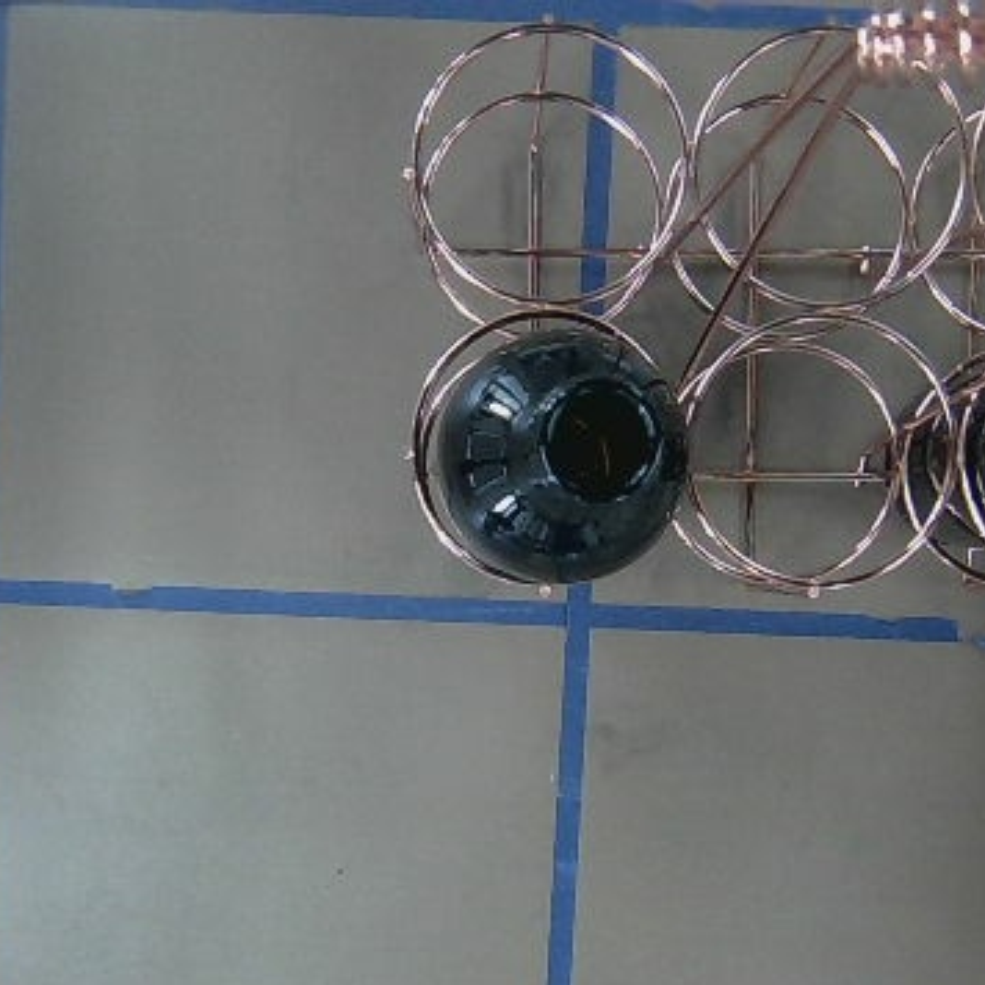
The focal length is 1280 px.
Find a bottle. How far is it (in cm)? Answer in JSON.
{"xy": [557, 444], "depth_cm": 26.2}
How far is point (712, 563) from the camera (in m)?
0.463
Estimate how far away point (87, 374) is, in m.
0.512
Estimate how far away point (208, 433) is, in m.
0.513
